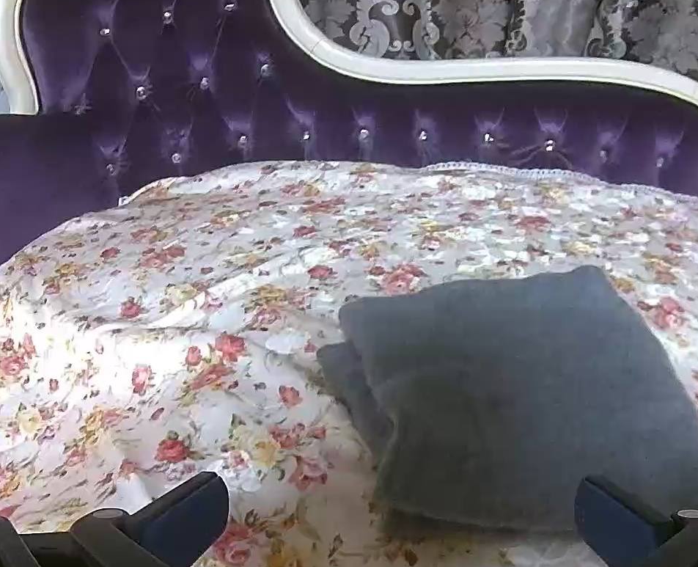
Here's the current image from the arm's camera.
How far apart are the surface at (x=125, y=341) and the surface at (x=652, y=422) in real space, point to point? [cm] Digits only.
36.7
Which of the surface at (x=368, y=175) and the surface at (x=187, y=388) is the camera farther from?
surface at (x=368, y=175)
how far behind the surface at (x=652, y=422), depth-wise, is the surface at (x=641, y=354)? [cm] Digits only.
5.0
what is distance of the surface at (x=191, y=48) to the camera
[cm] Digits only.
75.7
